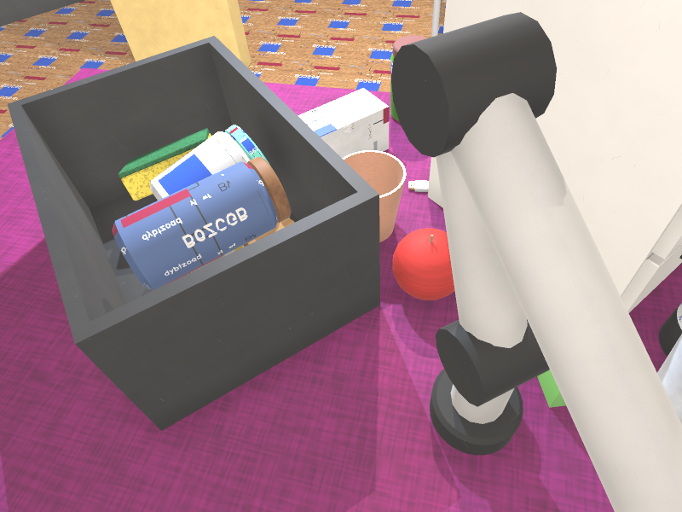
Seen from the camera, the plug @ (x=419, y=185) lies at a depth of 653 millimetres.
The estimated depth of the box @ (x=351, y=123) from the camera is 644 millimetres.
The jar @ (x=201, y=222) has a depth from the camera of 424 millimetres.
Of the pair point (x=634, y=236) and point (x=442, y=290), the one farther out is point (x=442, y=290).
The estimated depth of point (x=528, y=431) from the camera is 439 millimetres.
